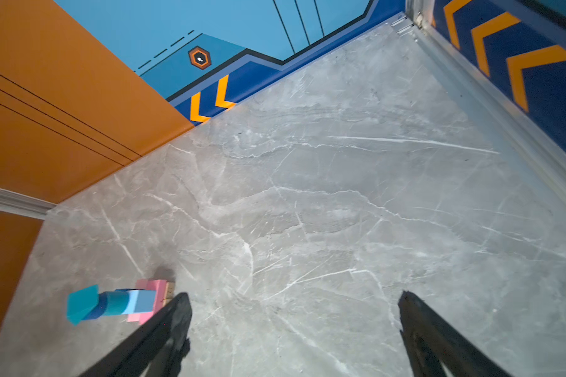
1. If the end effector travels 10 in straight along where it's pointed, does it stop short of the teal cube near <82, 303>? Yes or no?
no
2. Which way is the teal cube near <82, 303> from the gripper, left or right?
left
